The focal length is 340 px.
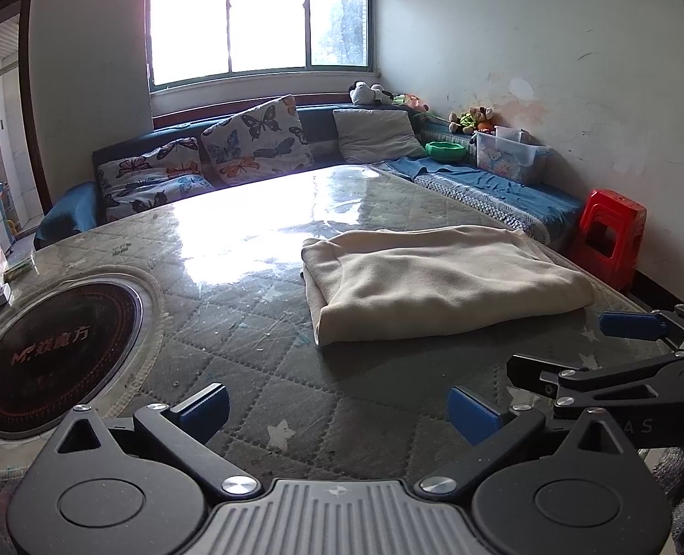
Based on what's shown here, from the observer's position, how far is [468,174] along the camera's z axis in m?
1.819

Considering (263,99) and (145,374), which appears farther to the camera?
(263,99)

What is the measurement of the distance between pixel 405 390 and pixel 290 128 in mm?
2025

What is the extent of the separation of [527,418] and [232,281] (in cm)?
30.2

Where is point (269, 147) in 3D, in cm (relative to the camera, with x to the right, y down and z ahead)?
(-42.9, -78.2, 190.0)

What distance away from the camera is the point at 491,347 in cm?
25.0

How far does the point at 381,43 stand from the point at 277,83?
1095mm

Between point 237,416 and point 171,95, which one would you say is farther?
point 171,95

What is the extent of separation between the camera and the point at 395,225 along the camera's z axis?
0.443m

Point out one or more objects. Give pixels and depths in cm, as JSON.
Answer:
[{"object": "red stool", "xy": [611, 240], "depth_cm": 131.2}, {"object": "cream garment", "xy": [433, 278], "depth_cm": 29.0}, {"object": "round black cooktop", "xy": [52, 348], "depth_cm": 24.6}]

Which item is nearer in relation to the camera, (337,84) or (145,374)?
(145,374)

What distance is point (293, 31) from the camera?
2425 millimetres

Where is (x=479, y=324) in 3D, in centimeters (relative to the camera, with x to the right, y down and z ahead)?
(11.2, 3.7, 25.8)

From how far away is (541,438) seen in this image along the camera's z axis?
7.8 centimetres

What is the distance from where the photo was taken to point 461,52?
1993mm

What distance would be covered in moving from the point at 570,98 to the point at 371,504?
86.67 inches

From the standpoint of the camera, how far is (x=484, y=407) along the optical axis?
0.360ft

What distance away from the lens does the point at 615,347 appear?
23.9cm
